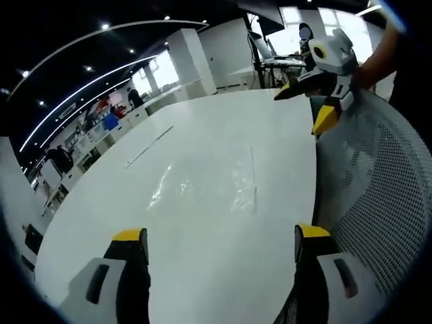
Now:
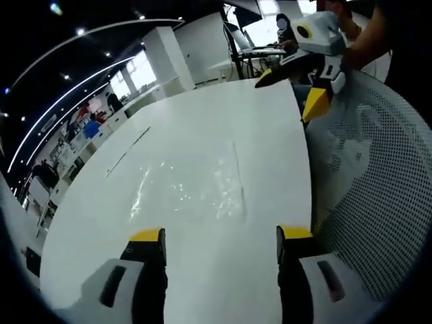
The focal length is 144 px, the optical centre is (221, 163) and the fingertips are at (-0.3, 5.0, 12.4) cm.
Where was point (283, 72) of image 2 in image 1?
[301, 87]
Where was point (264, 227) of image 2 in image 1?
[272, 223]
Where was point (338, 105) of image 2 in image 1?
[347, 120]
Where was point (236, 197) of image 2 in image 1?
[250, 195]
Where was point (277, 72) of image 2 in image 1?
[295, 87]
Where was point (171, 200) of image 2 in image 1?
[189, 193]
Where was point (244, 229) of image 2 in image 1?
[255, 225]
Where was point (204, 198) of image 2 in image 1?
[220, 195]
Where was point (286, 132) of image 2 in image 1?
[299, 143]
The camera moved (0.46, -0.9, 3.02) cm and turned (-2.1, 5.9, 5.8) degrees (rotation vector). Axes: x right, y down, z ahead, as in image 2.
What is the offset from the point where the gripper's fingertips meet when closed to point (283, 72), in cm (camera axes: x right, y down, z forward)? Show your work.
Match in image 1: (301, 87)
Lens distortion: too large to triangulate
Estimated depth ≈ 20.9 cm
Right of the camera ≈ 11.5 cm
Down from the camera ≈ -16.8 cm
Offset = (right, down, depth) − fingertips = (11.5, -16.8, 20.9) − (-0.3, 5.0, 12.4) = (11.8, -21.8, 8.5) cm
If I closed now, would that point be between the fingertips? no
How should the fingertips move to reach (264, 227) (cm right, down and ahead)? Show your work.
Match in image 1: (272, 223)
Lens distortion: significant, but it mostly cancels in the depth
Without the rotation = (272, 223) rotated by (2.1, -5.9, -5.8) degrees = (261, 211)
Shift in y = 211 − 227 = -16 px
Pixels from centre = 211 − 163 = 48 px
Depth = (focal length × move down − pixels from centre × move ahead) / shift = (144 × (-0.9) − 48 × 3.02) / (-16) = (-129.6 − 144.96) / (-16) = -274.56 / (-16) = 17.2 cm
Right of the camera ≈ 5.8 cm
Down from the camera ≈ 8.4 cm
Offset = (right, down, depth) − fingertips = (5.8, 8.4, 17.2) − (-0.3, 5.0, 12.4) = (6.1, 3.4, 4.8) cm
If I closed now, would that point be between the fingertips? no
